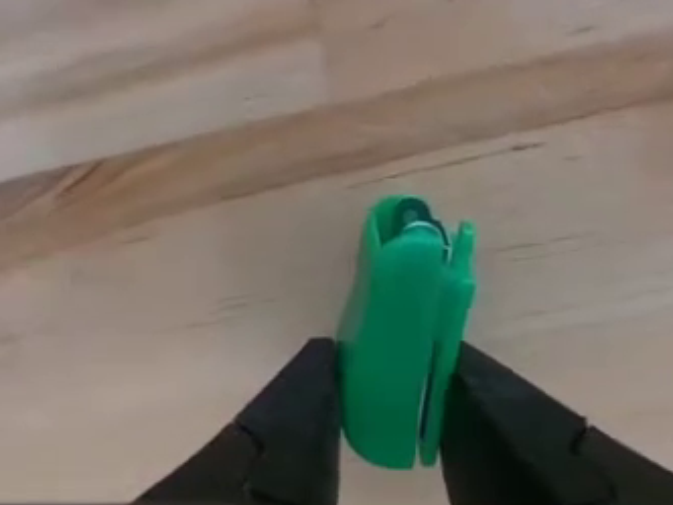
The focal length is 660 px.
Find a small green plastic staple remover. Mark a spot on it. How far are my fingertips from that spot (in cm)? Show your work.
Where the fingertips would meet: pixel (383, 372), depth ≈ 11.0 cm
Small green plastic staple remover: pixel (398, 357), depth ≈ 8.9 cm
Forward = object depth − fingertip depth = 8.9 − 11.0 = -2.1 cm
Right of the fingertips ≈ 0.0 cm
Down from the fingertips ≈ -0.5 cm
Total distance = √(forward² + right² + down²) = √((-2.1)² + 0.0² + (-0.5)²) = 2.2 cm
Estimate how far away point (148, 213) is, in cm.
9.9
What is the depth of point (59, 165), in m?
0.10
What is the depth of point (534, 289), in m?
0.10
